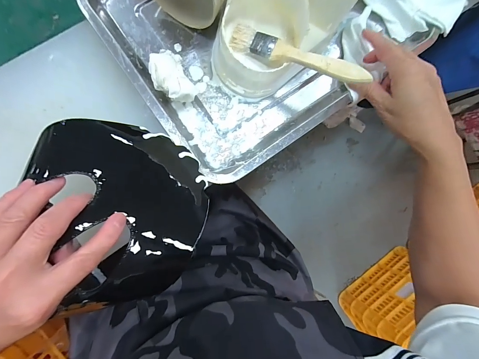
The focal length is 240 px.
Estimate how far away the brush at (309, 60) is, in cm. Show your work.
Edges: (230, 35), (371, 75)
Actual span across the line of sight: about 14.8 cm
Apparent span = sqrt((371 - 230)^2 + (75 - 35)^2) = 147 px
Distance from the camera = focal length * actual span / apparent span = 240 * 14.8 / 147 = 24.2 cm
